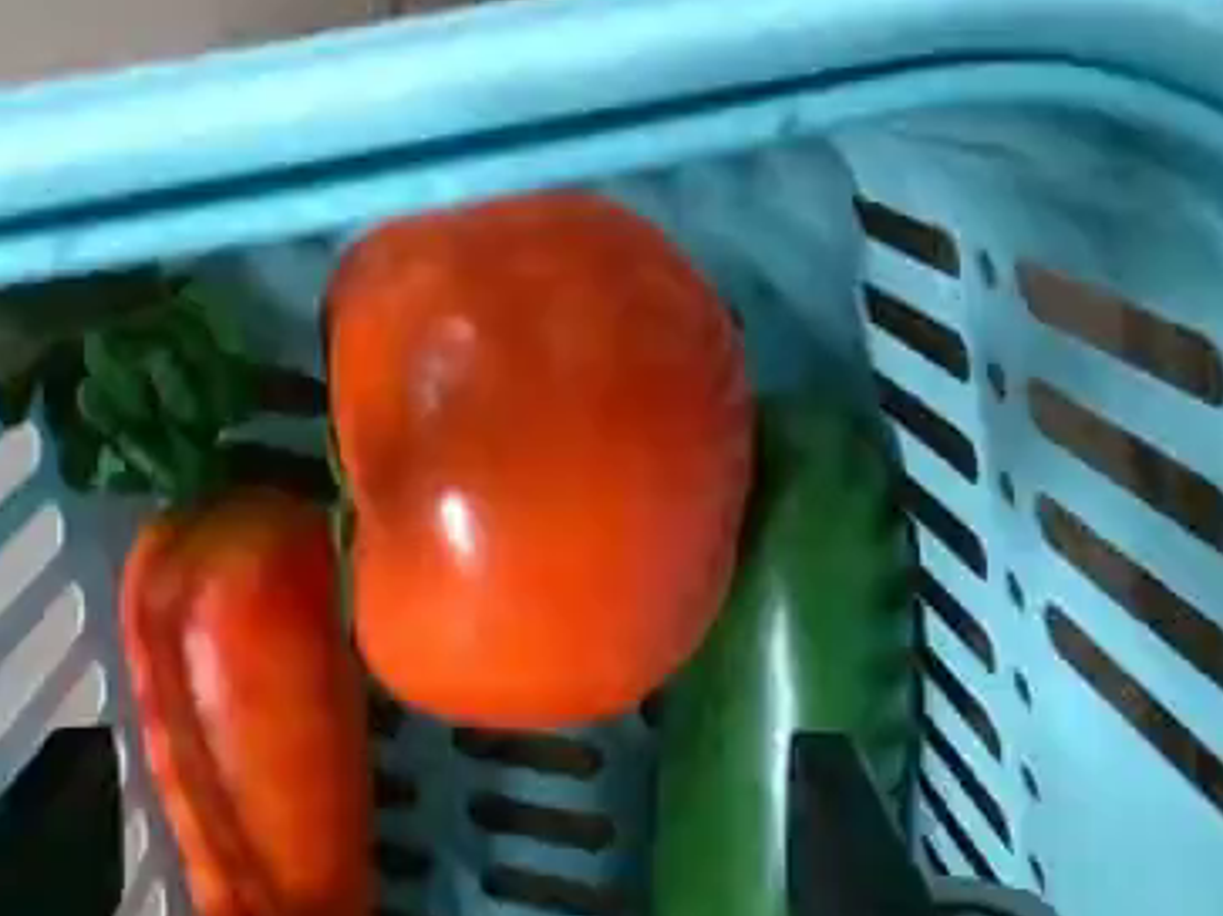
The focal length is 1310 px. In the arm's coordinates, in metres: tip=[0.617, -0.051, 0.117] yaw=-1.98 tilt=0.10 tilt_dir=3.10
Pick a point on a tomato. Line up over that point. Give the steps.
Tomato: pixel (537, 466)
Where the gripper would land: (467, 613)
Error right in the image ≈ 0.011 m
Error up in the image ≈ 0.023 m
Image right, in the arm's axes = (cos(yaw), sin(yaw)) = (cos(-1.98), sin(-1.98)) = (-0.398, -0.917)
Image up, in the arm's axes = (-sin(yaw), cos(yaw)) = (0.917, -0.398)
Move = error right · image right + error up · image up = 0.011 · (-0.398, -0.917) + 0.023 · (0.917, -0.398) = (0.017, -0.019) m
New position = tip + move = (0.617, -0.051) + (0.017, -0.019) = (0.634, -0.070) m
Distance to move = √(0.017² + (-0.019)²) = 0.025 m
Lined up already (within 0.02 m)? 0.025 ≥ 0.02, so no
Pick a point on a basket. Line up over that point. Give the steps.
Basket: pixel (459, 85)
Where the gripper would land: (467, 613)
Error right in the image ≈ 0.003 m
Error up in the image ≈ 0.081 m
Image right, in the arm's axes = (cos(yaw), sin(yaw)) = (cos(-1.98), sin(-1.98)) = (-0.398, -0.917)
Image up, in the arm's axes = (-sin(yaw), cos(yaw)) = (0.917, -0.398)
Move = error right · image right + error up · image up = 0.003 · (-0.398, -0.917) + 0.081 · (0.917, -0.398) = (0.073, -0.035) m
New position = tip + move = (0.617, -0.051) + (0.073, -0.035) = (0.690, -0.086) m
Distance to move = √(0.073² + (-0.035)²) = 0.081 m
Lined up already (within 0.02 m)? 0.081 ≥ 0.02, so no
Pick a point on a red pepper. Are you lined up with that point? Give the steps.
Red pepper: pixel (251, 715)
Where the gripper would land: (467, 613)
Error right in the image ≈ -0.039 m
Error up in the image ≈ -0.033 m
Image right, in the arm's axes = (cos(yaw), sin(yaw)) = (cos(-1.98), sin(-1.98)) = (-0.398, -0.917)
Image up, in the arm's axes = (-sin(yaw), cos(yaw)) = (0.917, -0.398)
Move = error right · image right + error up · image up = -0.039 · (-0.398, -0.917) + (-0.033) · (0.917, -0.398) = (-0.015, 0.049) m
New position = tip + move = (0.617, -0.051) + (-0.015, 0.049) = (0.602, -0.002) m
Distance to move = √((-0.015)² + 0.049²) = 0.051 m
Lined up (within 0.02 m)? 0.051 ≥ 0.02, so no
